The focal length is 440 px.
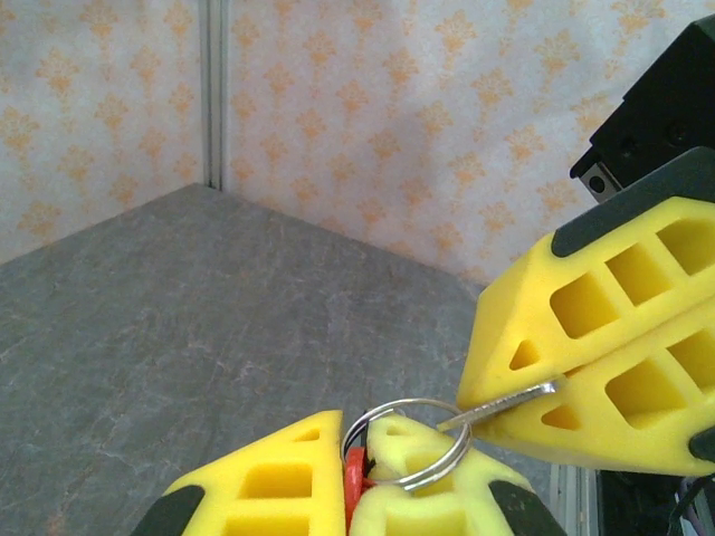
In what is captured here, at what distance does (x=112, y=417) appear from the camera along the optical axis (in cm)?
41.0

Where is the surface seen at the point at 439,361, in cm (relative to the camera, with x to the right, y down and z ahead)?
(10.9, 11.5, 54.7)

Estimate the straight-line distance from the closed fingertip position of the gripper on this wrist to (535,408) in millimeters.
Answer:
36

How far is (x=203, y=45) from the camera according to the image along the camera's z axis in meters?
0.760

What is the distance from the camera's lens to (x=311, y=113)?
0.768 meters

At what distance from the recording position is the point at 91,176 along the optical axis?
659mm

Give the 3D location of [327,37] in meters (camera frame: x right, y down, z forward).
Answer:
(-0.039, -0.370, 0.698)

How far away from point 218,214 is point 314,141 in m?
0.215

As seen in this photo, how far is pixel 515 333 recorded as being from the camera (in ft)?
0.285

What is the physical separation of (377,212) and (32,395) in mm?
566

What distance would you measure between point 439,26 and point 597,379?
664 millimetres

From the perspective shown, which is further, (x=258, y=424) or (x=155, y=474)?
(x=258, y=424)

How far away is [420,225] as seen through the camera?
2.543 feet

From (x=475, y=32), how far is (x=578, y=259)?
63.5cm

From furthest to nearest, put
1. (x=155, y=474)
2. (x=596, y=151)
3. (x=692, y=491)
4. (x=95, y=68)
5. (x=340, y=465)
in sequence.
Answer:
(x=95, y=68) → (x=692, y=491) → (x=155, y=474) → (x=596, y=151) → (x=340, y=465)

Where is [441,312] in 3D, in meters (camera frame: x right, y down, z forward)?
(0.130, 0.062, 0.636)

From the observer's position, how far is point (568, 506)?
1.338 feet

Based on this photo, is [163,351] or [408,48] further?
[408,48]

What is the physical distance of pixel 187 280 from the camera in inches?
23.64

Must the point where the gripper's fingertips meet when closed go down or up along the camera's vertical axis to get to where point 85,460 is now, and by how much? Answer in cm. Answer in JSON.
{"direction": "down", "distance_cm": 12.9}

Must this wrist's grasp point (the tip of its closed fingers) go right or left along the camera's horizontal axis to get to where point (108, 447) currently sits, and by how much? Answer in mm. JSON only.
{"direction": "left", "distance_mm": 217}

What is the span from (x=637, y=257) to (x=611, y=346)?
19 mm

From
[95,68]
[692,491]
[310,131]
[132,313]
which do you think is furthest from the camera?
[310,131]

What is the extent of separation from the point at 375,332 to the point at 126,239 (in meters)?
0.403

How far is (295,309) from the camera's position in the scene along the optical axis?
58.6 centimetres

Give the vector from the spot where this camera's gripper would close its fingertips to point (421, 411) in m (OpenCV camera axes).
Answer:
(0.074, 0.119, 0.380)

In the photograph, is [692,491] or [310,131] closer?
[692,491]
